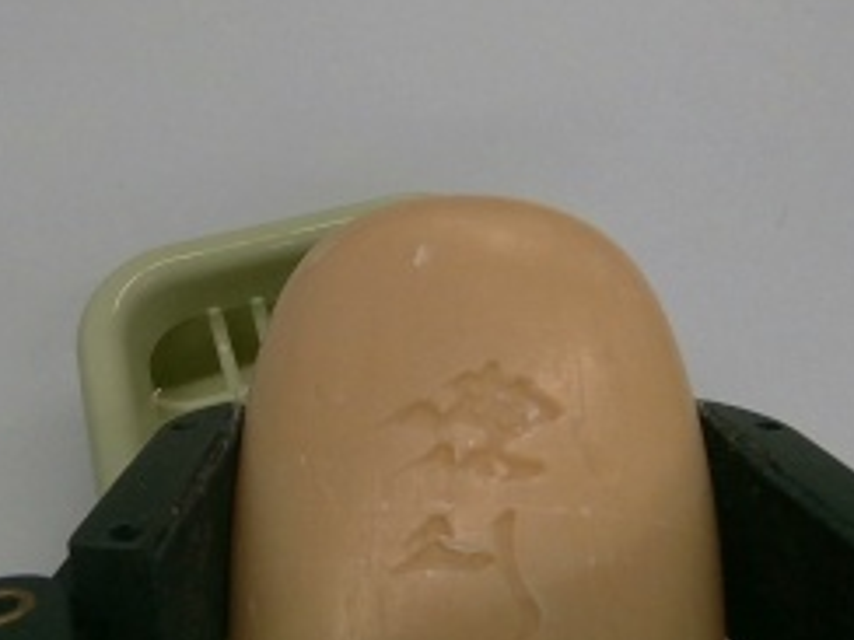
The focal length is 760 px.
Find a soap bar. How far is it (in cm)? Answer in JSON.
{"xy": [481, 627], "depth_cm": 6.9}
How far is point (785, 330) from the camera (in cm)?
17.9
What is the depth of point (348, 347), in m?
0.08
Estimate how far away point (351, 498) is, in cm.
7.5
